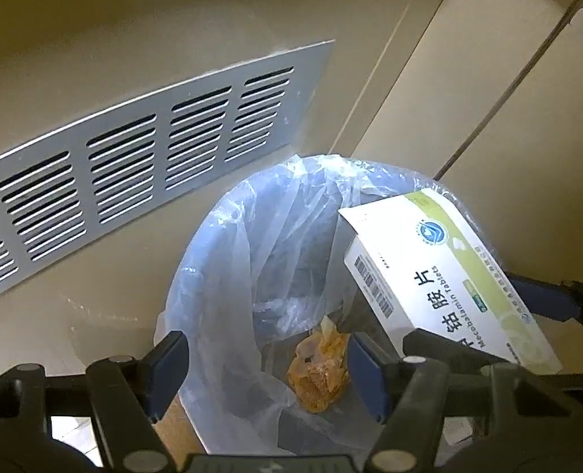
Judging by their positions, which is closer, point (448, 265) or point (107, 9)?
point (107, 9)

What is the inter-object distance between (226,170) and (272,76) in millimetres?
67

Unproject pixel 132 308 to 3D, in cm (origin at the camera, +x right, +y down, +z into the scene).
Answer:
(-11.5, 5.3, 29.1)

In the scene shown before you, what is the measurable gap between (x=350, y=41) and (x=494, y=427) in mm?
201

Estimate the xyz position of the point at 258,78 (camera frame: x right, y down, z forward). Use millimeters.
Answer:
(-15, -73, 187)

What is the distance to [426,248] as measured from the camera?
0.738 feet

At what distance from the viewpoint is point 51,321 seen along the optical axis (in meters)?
0.228

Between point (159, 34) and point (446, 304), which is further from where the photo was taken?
point (446, 304)

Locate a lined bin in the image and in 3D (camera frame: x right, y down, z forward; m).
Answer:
(189,287), at (-0.055, 0.028, 0.224)

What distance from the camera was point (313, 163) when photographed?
28.7 cm

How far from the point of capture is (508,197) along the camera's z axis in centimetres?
27.4

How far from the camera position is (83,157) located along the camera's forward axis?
14.8cm

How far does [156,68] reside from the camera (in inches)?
5.49

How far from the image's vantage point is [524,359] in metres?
0.185

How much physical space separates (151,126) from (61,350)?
0.195 meters

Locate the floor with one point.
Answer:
(181,434)

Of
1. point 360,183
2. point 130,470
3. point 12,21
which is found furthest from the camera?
point 360,183

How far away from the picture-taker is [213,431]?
7.85 inches

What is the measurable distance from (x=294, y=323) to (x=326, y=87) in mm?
246
